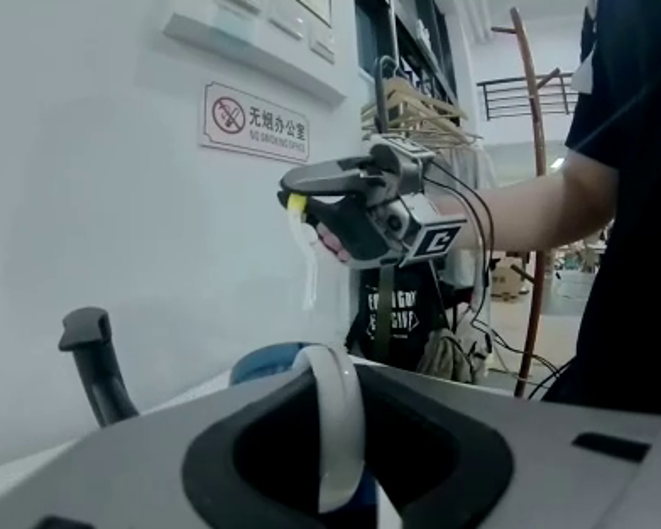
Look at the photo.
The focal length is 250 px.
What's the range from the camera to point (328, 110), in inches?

22.3 inches

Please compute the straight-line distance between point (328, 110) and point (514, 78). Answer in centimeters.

449.7 centimeters

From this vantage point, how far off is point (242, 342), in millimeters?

433 millimeters

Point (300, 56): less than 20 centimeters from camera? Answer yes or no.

no

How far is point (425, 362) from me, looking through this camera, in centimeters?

51.0 centimeters

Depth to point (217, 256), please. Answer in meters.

0.384 meters

